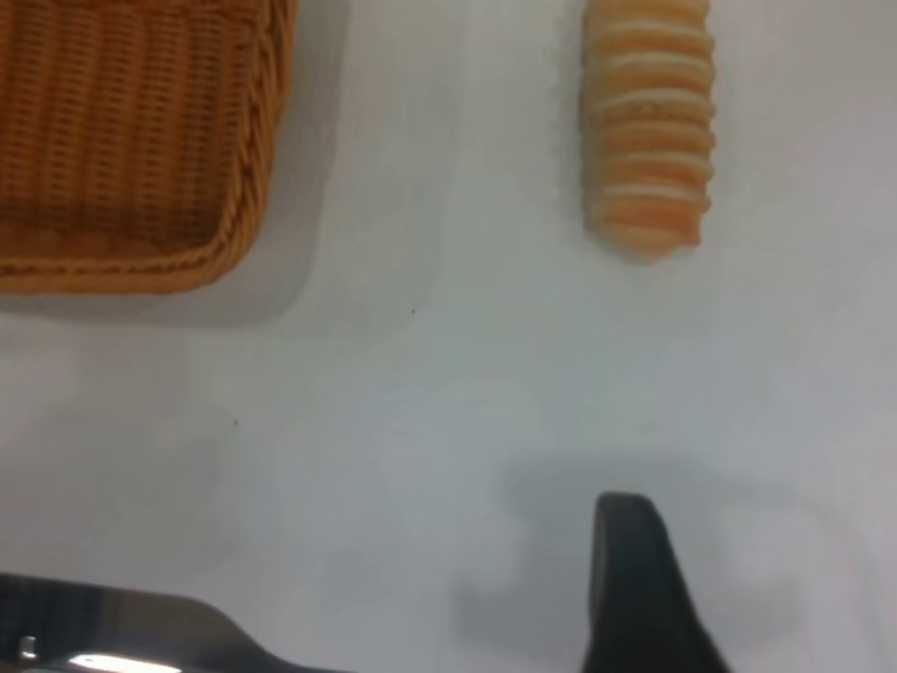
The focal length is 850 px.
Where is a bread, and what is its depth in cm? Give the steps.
Position in the image: (648, 126)
Endpoints: (580, 130), (712, 130)
Span in pixels = 712 - 580 = 132 px
Real span ≈ 6.2 cm
Distance from the camera = focal length · real span / span in pixels = 850 · 6.2 / 132 = 39.9 cm
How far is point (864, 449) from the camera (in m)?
0.41
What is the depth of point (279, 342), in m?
0.43
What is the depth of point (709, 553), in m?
0.41
